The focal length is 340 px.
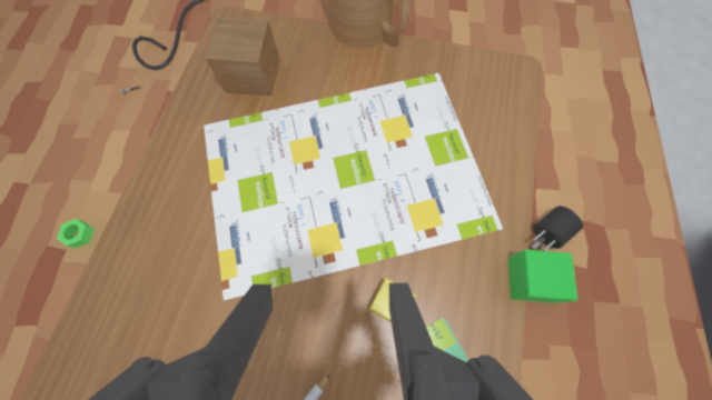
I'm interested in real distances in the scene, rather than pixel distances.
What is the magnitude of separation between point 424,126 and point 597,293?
0.25 m

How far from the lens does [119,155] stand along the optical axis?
1.328 feet

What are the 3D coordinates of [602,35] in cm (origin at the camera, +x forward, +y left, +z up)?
(45.0, -32.2, 21.6)

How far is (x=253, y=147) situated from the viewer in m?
0.40

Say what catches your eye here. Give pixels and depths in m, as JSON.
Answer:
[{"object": "charger", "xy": [556, 228], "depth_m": 0.333}, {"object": "cube", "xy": [542, 277], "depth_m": 0.305}, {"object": "nut", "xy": [70, 230], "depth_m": 0.367}]

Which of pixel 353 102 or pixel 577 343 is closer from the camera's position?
pixel 577 343

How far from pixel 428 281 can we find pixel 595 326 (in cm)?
16.2

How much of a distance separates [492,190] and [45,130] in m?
0.54

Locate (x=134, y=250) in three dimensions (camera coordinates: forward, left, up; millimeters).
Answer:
(365, 235, -54)

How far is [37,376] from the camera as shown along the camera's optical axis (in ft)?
1.07

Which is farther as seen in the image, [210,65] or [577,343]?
[210,65]

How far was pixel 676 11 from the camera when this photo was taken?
1.59m

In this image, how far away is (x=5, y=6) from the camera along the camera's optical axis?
0.49 metres

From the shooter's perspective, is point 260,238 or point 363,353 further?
point 260,238

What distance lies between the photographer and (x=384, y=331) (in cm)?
33.2

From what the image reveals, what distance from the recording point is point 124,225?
0.38 meters

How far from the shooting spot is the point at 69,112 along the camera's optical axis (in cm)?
42.7

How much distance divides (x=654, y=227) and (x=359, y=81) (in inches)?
14.30
